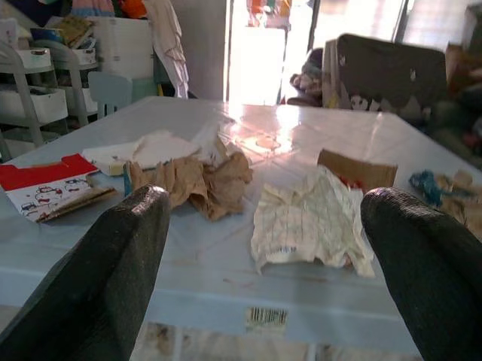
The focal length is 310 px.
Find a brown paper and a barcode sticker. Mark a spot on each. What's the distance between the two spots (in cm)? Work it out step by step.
Brown paper: at (372, 176), depth ≈ 39.9 cm
Barcode sticker: at (263, 321), depth ≈ 22.4 cm
Offset in the image plane ≈ 18.8 cm
Depth offset = 39.9 − 22.4 = 17.5 cm
Distance = √(offset in the image plane² + depth offset²) = √(18.8² + 17.5²) = 25.7 cm
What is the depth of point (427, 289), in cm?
7.0
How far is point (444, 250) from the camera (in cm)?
6.6
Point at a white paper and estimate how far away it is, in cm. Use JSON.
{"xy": [306, 222], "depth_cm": 28.7}
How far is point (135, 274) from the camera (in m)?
0.071
